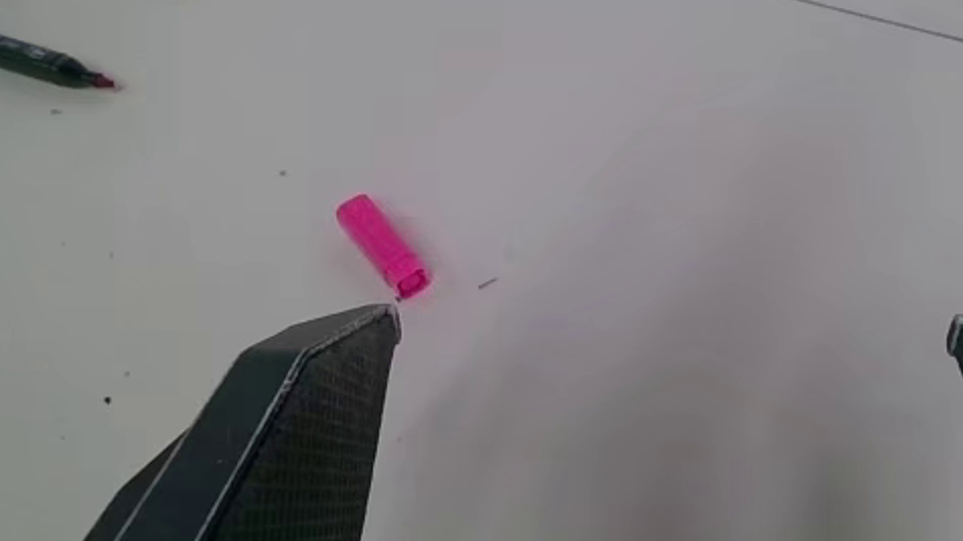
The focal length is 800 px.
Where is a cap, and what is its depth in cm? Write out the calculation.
Location: (382, 246)
Endpoints: (347, 198), (419, 291)
Apparent span = √((419 − 347)² + (291 − 198)²) = 118 px
Physical span ≈ 3.0 cm
Depth = focal length × physical span ÷ apparent span = 800 × 3.0 ÷ 118 = 20.3 cm
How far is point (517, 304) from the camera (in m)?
0.189
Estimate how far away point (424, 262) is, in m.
0.197
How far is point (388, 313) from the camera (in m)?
0.100
